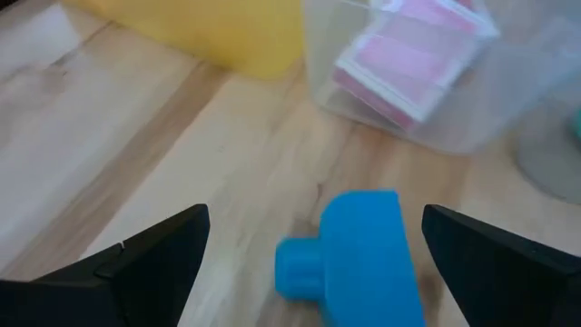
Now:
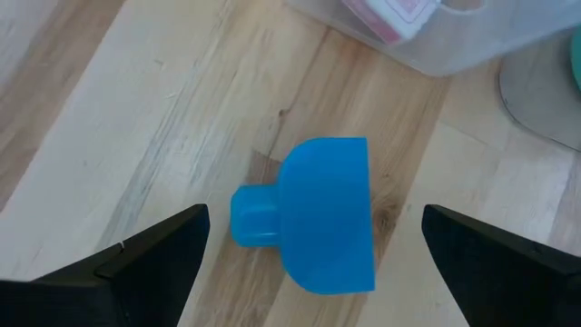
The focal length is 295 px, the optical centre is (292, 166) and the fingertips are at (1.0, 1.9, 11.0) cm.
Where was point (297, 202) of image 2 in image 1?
[337, 242]
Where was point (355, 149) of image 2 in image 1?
[386, 200]
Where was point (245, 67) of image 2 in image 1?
[287, 153]
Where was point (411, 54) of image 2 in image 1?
[428, 136]
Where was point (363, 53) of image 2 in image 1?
[386, 140]
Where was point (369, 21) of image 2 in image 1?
[385, 112]
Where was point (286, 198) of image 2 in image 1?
[327, 242]
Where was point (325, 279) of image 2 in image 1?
[371, 320]
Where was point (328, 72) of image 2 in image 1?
[357, 154]
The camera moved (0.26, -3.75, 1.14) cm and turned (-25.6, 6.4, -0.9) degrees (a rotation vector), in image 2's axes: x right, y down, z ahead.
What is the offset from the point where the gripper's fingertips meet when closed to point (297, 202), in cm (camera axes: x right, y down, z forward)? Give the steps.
Match in image 1: (337, 242)
Lens distortion: small
With the camera's turn undone = (337, 242) rotated by (25.6, -6.4, 0.9) degrees = (303, 108)
Shift in y = 108 − 202 = -94 px
Pixels from centre = 108 − 166 = -58 px
Depth = (focal length × move down − pixels from centre × move ahead) ÷ shift = (295 × (-3.75) − (-58) × 1.14) ÷ (-94) = (-1106.25 − (-66.12)) ÷ (-94) = -1040.13 ÷ (-94) = 11.1 cm
Right of the camera = (x − centre x) × depth ÷ focal length = (297 − 292) × 11.1 ÷ 295 = 0.2 cm
Down from the camera = (y − centre y) × depth ÷ focal length = (202 − 166) × 11.1 ÷ 295 = 1.4 cm
From the fingertips = (right, down, depth) − fingertips = (0.2, 1.4, 11.1) − (1.0, 1.9, 11.0) = (-0.8, -0.5, 0.1) cm
Between the fingers? yes
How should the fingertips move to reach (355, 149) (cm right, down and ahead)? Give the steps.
Match in image 1: (386, 200)
Lens distortion: small
With the camera's turn undone = (386, 200) rotated by (25.6, -6.4, 0.9) degrees = (354, 66)
Shift in y = 66 − 149 = -83 px
Pixels from centre = 66 − 166 = -100 px
Depth = (focal length × move down − pixels from centre × move ahead) ÷ shift = (295 × (-3.75) − (-100) × 1.14) ÷ (-83) = (-1106.25 − (-114)) ÷ (-83) = -992.25 ÷ (-83) = 12.0 cm
Right of the camera = (x − centre x) × depth ÷ focal length = (355 − 292) × 12.0 ÷ 295 = 2.6 cm
Down from the camera = (y − centre y) × depth ÷ focal length = (149 − 166) × 12.0 ÷ 295 = -0.7 cm
From the fingertips = (right, down, depth) − fingertips = (2.6, -0.7, 12.0) − (1.0, 1.9, 11.0) = (1.6, -2.6, 1.0) cm
Between the fingers? no
